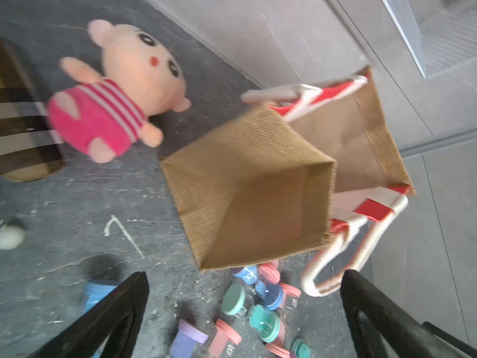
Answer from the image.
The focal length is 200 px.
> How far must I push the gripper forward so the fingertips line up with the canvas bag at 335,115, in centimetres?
27.2 centimetres
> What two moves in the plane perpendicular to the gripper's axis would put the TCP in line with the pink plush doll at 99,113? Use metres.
0.167 metres to the left / 0.040 metres up
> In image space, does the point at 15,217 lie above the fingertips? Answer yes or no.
yes
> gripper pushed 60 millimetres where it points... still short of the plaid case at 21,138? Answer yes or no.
yes
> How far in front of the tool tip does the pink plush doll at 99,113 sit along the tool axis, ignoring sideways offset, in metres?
0.171 metres
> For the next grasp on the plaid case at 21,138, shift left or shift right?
left
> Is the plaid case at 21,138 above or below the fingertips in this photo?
above
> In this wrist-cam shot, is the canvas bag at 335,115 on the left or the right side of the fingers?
right
